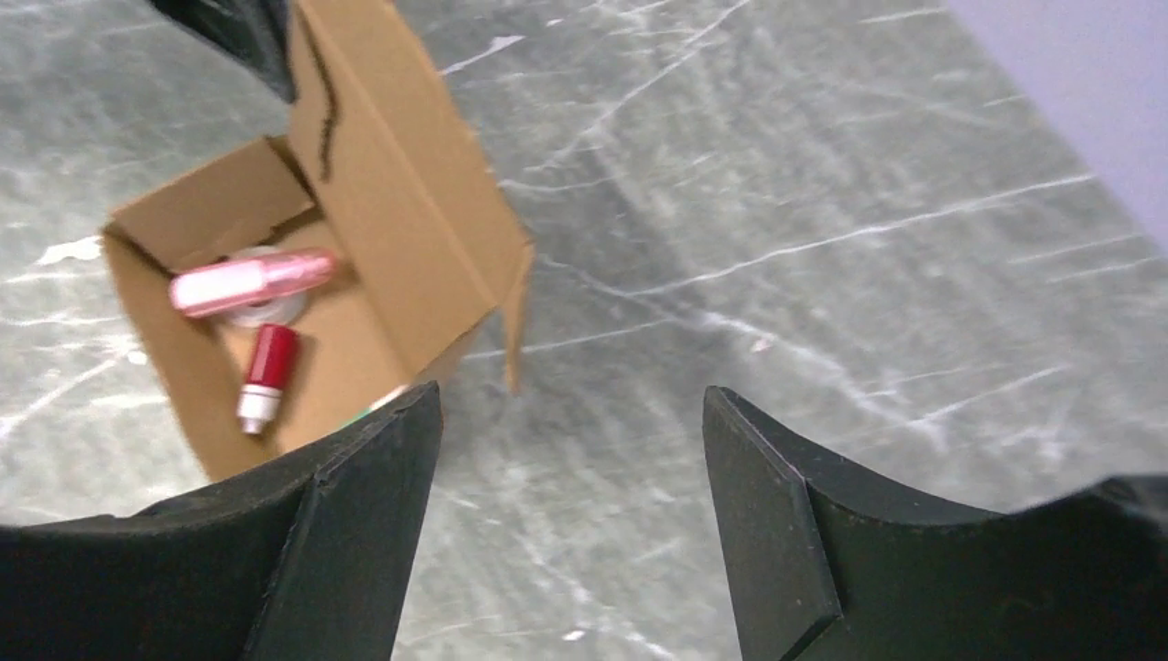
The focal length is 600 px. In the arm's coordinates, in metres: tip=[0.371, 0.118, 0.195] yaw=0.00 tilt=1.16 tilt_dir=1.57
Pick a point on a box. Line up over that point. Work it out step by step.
Box: at (371, 186)
Spot straight below the gripper: (582, 458)
Offset right in the picture ≈ -0.095 m
Offset up in the picture ≈ 0.112 m
Picture right, in the arm's axes = (cos(yaw), sin(yaw)) = (cos(0.00), sin(0.00)) = (1.000, 0.000)
Picture up, in the arm's axes = (-sin(yaw), cos(yaw)) = (0.000, 1.000)
Move = offset right · picture right + offset up · picture up = -0.095 · (1.000, 0.000) + 0.112 · (0.000, 1.000) = (-0.095, 0.112) m
Target = tip + move = (0.371, 0.118) + (-0.095, 0.112) = (0.276, 0.230) m
Length of the move = √((-0.095)² + 0.112²) = 0.147 m
Lined up to begin with (within 0.02 m)? 0.147 ≥ 0.02, so no
